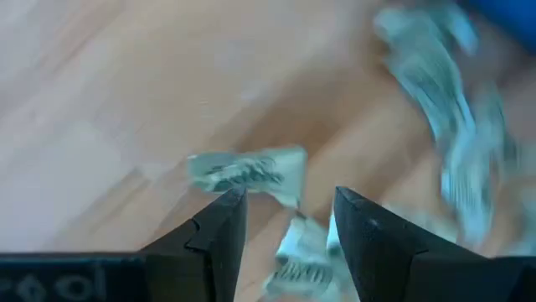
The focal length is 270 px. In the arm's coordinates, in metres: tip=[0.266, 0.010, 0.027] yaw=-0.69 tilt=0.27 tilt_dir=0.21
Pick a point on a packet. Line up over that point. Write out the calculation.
Packet: at (247, 171)
Where the gripper would land: (283, 186)
Offset right in the image ~ -0.017 m
Offset up in the image ~ 0.008 m
Image right, in the arm's axes = (cos(yaw), sin(yaw)) = (cos(-0.69), sin(-0.69)) = (0.771, -0.637)
Image up, in the arm's axes = (-sin(yaw), cos(yaw)) = (0.637, 0.771)
Move = offset right * image right + offset up * image up = -0.017 * (0.771, -0.637) + 0.008 * (0.637, 0.771) = (-0.008, 0.017) m
Target = tip + move = (0.266, 0.010) + (-0.008, 0.017) = (0.258, 0.027) m
Distance to move = sqrt((-0.008)**2 + 0.017**2) = 0.019 m
Already lined up (within 0.02 m)? 0.019 < 0.02, so yes
